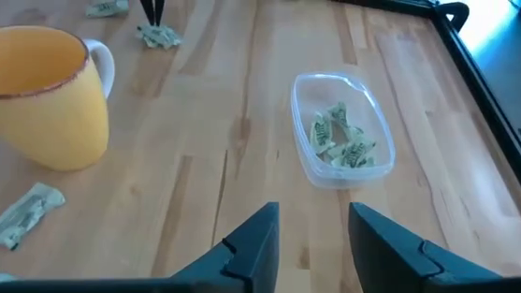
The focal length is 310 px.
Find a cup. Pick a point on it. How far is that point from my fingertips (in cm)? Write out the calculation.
Where the fingertips would meet: at (321, 219), depth ~ 10.9 cm
Cup: at (51, 90), depth ~ 20.6 cm
Forward = object depth - fingertip depth = 20.6 - 10.9 = 9.7 cm
Right of the fingertips ~ -17.5 cm
Down from the fingertips ~ -7.1 cm
Distance = sqrt(forward**2 + right**2 + down**2) = sqrt(9.7**2 + (-17.5)**2 + (-7.1)**2) = 21.2 cm
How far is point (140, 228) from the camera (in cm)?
26.2
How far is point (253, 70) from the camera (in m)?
0.417
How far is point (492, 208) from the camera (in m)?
0.343
